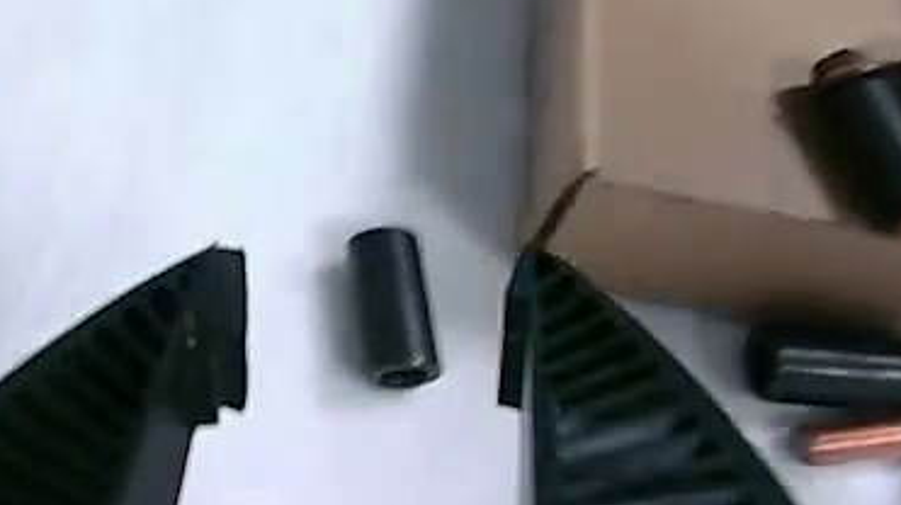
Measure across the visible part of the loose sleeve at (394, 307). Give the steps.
Physical size ~ 1.6 cm
Opposite edges: (359, 314), (428, 301)
Size in pixels = sqrt((428 - 359)**2 + (314 - 301)**2) = 70 px
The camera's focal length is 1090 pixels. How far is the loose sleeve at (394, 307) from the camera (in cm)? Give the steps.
Depth = focal length * physical size / size in pixels = 1090 * 1.6 / 70 = 24.9 cm
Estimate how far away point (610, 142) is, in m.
0.300
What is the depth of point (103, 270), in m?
0.264
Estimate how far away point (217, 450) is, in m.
0.242
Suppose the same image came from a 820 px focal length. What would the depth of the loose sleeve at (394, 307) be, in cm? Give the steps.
Depth = focal length * physical size / size in pixels = 820 * 1.6 / 70 = 18.7 cm
